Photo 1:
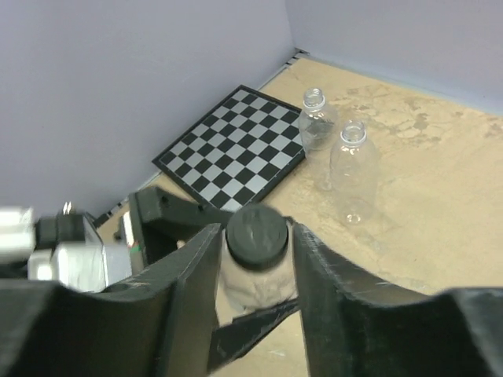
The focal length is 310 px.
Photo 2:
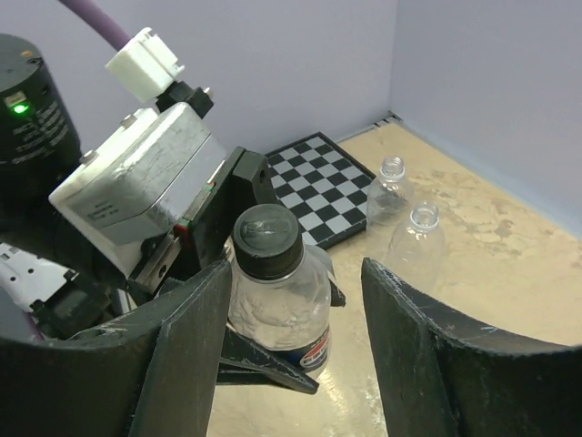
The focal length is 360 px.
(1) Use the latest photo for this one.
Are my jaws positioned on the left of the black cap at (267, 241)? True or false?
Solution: False.
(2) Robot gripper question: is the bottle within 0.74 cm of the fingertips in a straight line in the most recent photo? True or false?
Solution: False.
